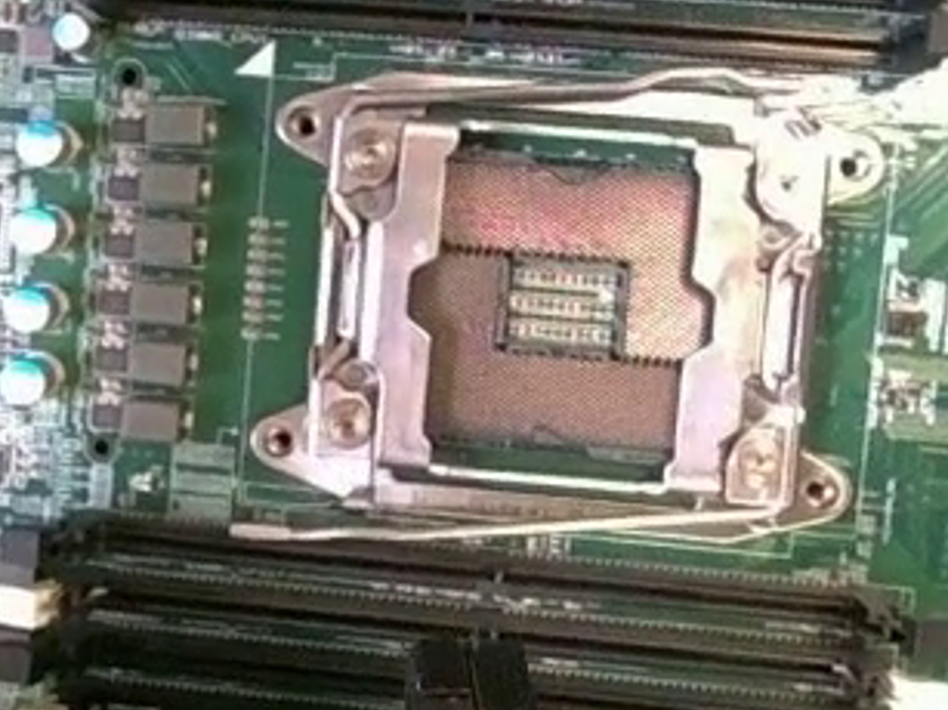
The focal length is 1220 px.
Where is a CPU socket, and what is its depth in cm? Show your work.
Location: (569, 273)
Edge pixels: (563, 518), (573, 86)
Size in the image = √((573 - 563)² + (518 - 86)²) = 432 px
Actual size ≈ 7.4 cm
Distance from the camera = focal length × actual size / size in the image = 1220 × 7.4 / 432 = 20.9 cm
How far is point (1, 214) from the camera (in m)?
0.22
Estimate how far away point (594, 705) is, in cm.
20.9
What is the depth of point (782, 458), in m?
0.20
